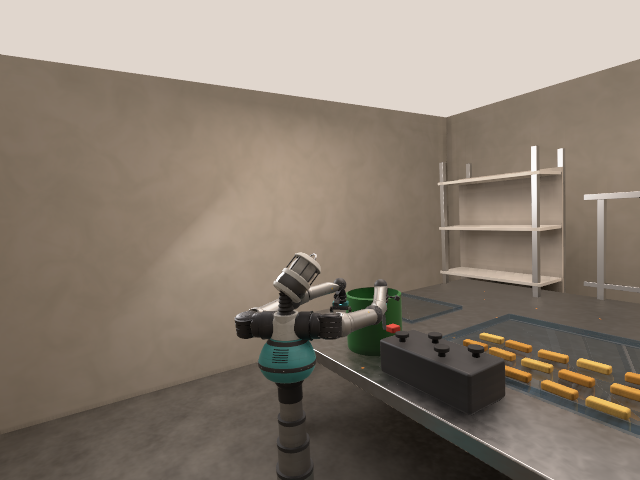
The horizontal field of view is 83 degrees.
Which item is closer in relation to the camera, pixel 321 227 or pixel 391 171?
pixel 321 227

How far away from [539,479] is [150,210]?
3.594m

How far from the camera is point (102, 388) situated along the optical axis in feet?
11.364

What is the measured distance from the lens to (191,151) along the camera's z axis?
382.4 centimetres

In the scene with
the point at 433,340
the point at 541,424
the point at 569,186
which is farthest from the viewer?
the point at 569,186

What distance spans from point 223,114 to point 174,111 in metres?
0.510

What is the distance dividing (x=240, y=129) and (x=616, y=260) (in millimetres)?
4528

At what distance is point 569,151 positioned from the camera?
4.477m

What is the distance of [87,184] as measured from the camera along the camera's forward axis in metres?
3.344

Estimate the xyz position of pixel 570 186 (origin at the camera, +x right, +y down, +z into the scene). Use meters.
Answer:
(3.089, -0.660, 4.500)

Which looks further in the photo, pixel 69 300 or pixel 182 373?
pixel 182 373

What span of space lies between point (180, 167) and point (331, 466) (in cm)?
303.4

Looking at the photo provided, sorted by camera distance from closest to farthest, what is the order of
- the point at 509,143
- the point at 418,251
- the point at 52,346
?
the point at 52,346 → the point at 509,143 → the point at 418,251

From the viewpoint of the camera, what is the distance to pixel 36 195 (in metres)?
3.149

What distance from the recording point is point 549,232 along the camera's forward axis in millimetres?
3509

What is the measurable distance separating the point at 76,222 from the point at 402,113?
4378 millimetres

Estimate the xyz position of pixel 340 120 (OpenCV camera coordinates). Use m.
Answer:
(0.271, -1.579, 4.823)

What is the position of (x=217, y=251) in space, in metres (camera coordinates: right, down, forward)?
(-1.125, 0.126, 4.007)

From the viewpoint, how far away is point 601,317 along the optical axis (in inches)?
104.21

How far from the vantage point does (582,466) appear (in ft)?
3.890

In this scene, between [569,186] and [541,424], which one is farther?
[569,186]

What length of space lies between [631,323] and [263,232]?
3384 millimetres

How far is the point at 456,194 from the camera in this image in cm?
589.3
